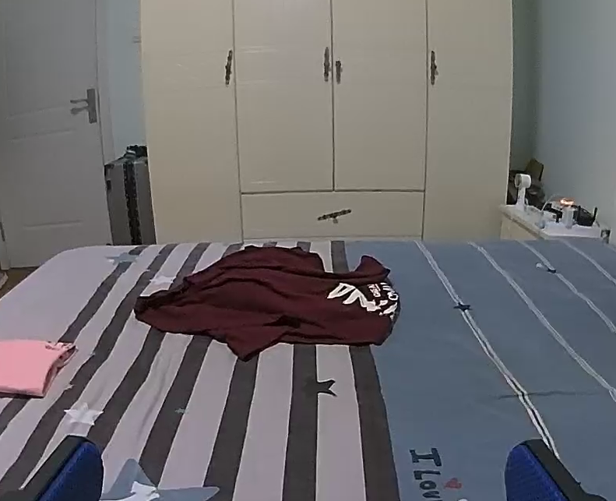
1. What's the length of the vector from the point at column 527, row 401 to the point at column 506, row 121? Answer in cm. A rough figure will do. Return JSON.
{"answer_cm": 154}
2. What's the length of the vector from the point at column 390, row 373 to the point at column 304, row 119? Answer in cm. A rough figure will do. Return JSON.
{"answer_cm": 134}
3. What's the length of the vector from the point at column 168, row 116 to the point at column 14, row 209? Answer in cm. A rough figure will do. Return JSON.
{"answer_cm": 132}
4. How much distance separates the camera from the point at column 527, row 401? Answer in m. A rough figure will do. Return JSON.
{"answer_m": 0.69}
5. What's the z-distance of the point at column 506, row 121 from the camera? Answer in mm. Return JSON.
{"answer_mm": 1906}
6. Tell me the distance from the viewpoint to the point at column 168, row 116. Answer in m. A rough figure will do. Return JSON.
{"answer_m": 1.86}
